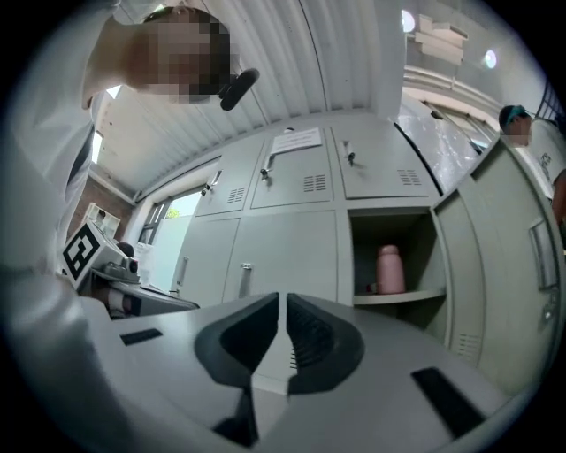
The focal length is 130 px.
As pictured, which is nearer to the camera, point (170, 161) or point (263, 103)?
point (263, 103)

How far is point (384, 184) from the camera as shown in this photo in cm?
30.9

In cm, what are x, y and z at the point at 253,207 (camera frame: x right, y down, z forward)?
(-10.2, -6.4, 42.2)

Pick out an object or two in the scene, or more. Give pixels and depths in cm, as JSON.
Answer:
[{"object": "pink bottle", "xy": [389, 271], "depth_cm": 29.6}, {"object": "shelf", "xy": [399, 297], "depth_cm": 23.1}]

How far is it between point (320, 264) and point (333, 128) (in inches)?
22.08

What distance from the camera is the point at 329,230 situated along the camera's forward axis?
313 mm

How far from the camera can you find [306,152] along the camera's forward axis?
18.07 inches

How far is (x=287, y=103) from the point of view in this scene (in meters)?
1.149

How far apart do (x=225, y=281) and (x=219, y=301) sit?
0.057 metres

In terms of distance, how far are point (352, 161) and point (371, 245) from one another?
34.2cm

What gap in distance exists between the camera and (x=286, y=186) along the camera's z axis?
1.362 feet

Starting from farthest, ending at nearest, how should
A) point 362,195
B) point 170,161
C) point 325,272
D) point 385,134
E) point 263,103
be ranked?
point 170,161 > point 263,103 > point 385,134 > point 362,195 > point 325,272

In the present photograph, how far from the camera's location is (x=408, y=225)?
33.6cm

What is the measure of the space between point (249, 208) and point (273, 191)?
0.314ft

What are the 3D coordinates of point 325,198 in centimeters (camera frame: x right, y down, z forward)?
(11.3, -7.9, 35.2)

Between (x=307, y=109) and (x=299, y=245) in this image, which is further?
(x=307, y=109)

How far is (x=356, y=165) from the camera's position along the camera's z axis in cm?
36.1

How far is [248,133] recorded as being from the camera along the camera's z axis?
1.473 m
